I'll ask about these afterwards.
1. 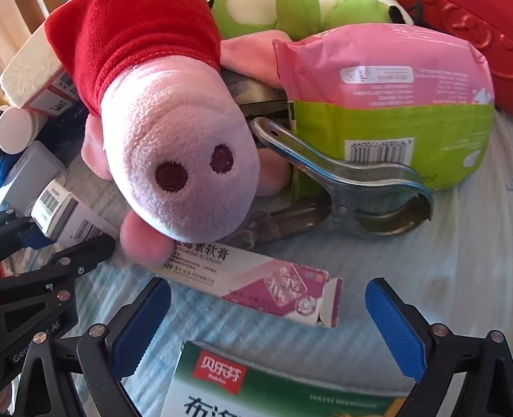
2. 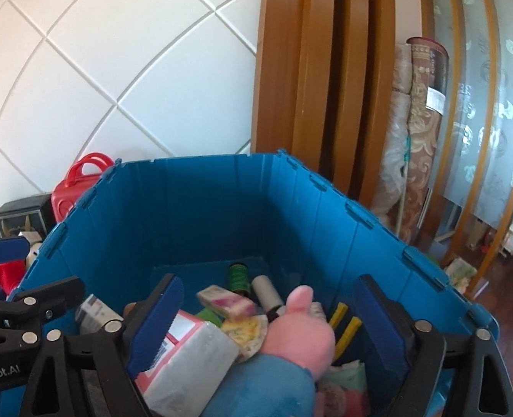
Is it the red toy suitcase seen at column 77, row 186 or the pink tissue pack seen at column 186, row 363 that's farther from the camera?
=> red toy suitcase
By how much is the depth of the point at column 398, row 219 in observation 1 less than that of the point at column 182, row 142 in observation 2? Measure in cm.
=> 58.5
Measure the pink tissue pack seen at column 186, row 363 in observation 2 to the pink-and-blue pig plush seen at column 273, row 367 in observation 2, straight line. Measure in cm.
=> 7.1
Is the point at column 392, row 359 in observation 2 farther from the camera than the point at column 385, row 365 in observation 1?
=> no
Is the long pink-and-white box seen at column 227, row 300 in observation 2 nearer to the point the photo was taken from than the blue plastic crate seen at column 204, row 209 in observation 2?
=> yes
